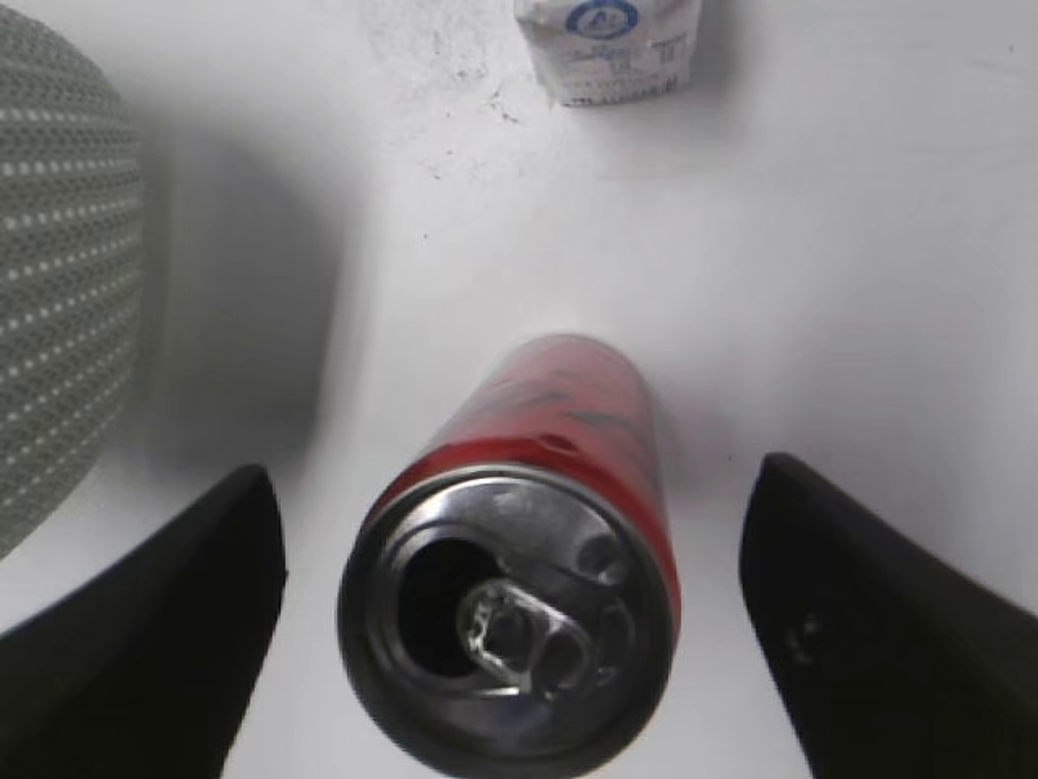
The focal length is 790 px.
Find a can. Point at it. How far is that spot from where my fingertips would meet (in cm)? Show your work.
Where the fingertips would meet: at (514, 527), depth ≈ 12.1 cm
Can: at (510, 599), depth ≈ 12.2 cm
Forward = object depth − fingertip depth = 12.2 − 12.1 = 0.1 cm
Right of the fingertips ≈ -0.1 cm
Down from the fingertips ≈ 1.1 cm
Straight-line distance = √(forward² + right² + down²) = √(0.1² + (-0.1)² + 1.1²) = 1.1 cm
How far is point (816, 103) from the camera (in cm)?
23.6
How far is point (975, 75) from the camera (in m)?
0.230
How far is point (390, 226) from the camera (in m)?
0.258
